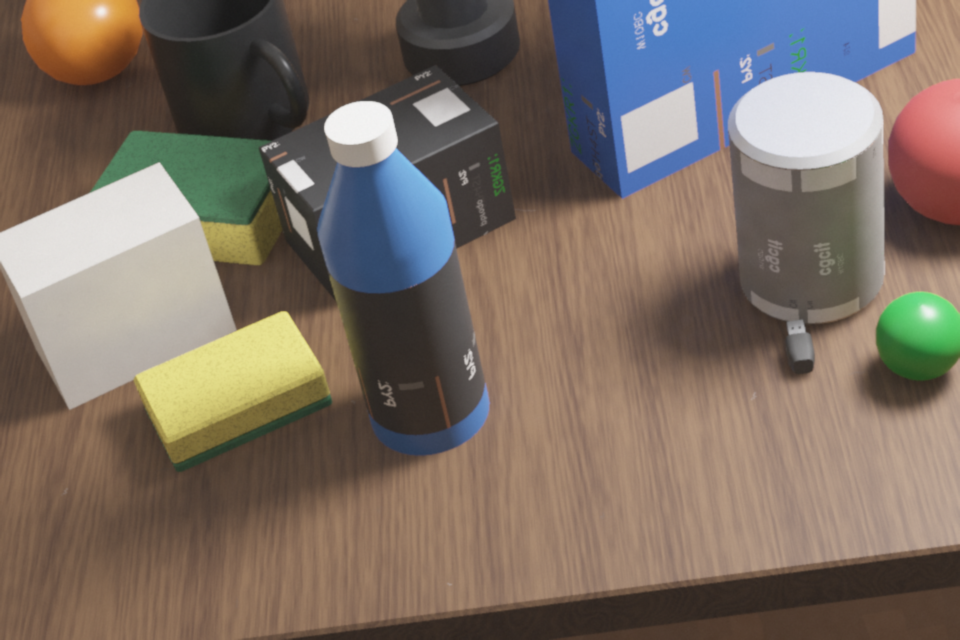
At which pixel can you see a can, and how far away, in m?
(808,196), 0.897 m

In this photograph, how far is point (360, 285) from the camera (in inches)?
33.89

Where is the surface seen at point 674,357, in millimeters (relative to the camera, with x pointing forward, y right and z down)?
(959, 99, 19)

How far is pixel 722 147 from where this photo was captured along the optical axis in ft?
3.52

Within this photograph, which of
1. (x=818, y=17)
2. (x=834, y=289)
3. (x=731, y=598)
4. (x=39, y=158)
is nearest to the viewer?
(x=731, y=598)

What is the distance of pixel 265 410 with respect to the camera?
95.3cm

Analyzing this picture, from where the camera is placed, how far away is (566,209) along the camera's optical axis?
3.465 feet

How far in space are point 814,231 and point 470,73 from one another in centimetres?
30.8

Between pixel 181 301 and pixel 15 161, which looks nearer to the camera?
pixel 181 301

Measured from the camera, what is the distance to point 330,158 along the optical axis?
100.8 cm

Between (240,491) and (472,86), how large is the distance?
0.34 metres

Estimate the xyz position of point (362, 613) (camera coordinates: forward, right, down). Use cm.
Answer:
(87.0, -5.4, 13.6)

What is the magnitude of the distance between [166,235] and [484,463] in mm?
203

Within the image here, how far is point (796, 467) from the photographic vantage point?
893 mm

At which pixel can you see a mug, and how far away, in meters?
(227,66), 1.098 meters

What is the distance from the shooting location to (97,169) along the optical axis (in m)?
1.15

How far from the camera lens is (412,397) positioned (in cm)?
90.8

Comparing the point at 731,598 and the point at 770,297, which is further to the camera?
the point at 770,297

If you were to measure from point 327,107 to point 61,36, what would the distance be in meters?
0.17
